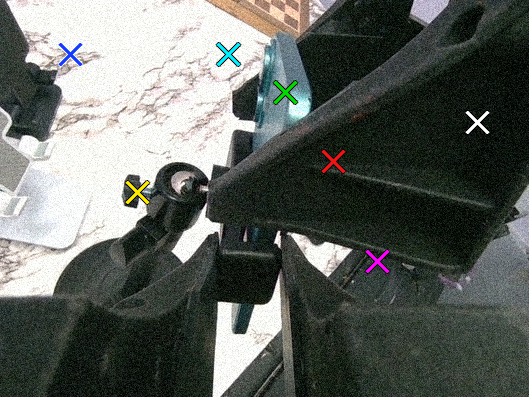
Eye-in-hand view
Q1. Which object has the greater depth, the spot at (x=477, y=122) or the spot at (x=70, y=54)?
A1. spot at (x=70, y=54)

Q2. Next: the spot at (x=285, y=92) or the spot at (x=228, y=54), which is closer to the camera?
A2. spot at (x=285, y=92)

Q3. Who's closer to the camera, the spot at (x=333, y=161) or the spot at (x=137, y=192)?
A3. spot at (x=333, y=161)

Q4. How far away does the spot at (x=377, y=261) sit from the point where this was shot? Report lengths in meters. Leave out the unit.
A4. 0.467

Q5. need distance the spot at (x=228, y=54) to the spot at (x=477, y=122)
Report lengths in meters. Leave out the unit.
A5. 0.481

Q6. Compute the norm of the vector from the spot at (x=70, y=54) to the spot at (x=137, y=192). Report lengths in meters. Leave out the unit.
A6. 0.309

